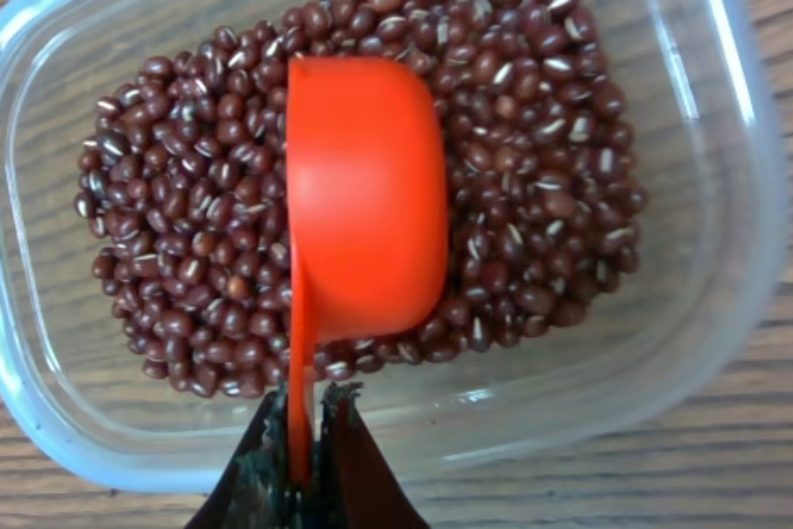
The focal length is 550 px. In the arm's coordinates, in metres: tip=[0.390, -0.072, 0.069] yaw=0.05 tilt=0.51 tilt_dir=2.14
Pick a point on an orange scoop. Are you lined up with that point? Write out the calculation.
Orange scoop: at (366, 182)
Going straight down, the gripper lands at: (360, 374)
Offset right in the image ~ 0.006 m
Offset up in the image ~ 0.042 m
Image right, in the arm's axes = (cos(yaw), sin(yaw)) = (cos(0.05), sin(0.05)) = (0.999, 0.050)
Image up, in the arm's axes = (-sin(yaw), cos(yaw)) = (-0.050, 0.999)
Move = offset right * image right + offset up * image up = 0.006 * (0.999, 0.050) + 0.042 * (-0.050, 0.999) = (0.004, 0.042) m
New position = tip + move = (0.390, -0.072) + (0.004, 0.042) = (0.394, -0.030) m
Distance to move = sqrt(0.004**2 + 0.042**2) = 0.042 m
Lined up (within 0.02 m)? 0.042 >= 0.02, so no
